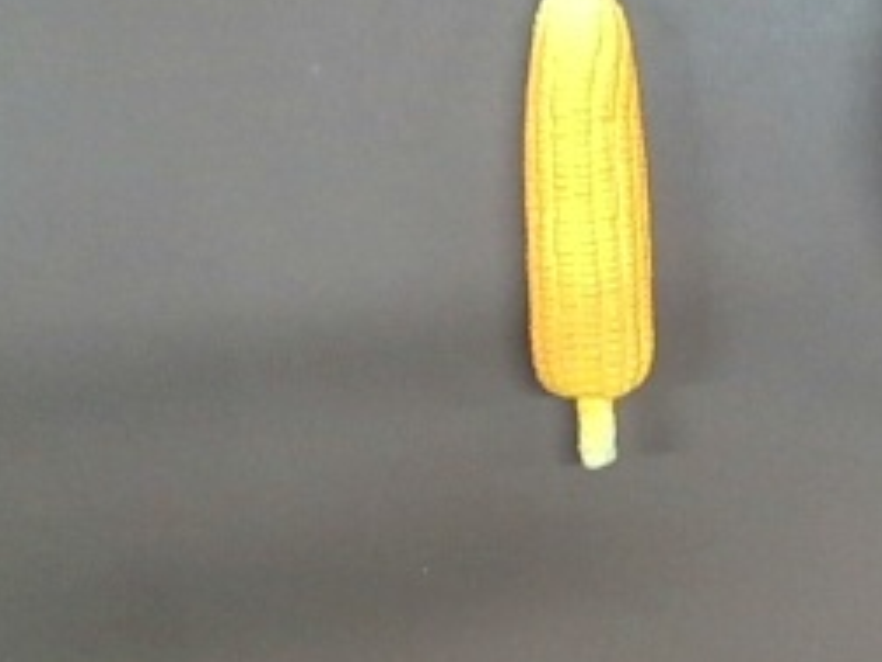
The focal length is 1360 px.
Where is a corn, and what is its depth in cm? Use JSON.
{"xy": [582, 138], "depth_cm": 50.5}
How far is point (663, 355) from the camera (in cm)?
56.3
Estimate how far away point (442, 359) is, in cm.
56.8
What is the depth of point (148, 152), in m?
0.556
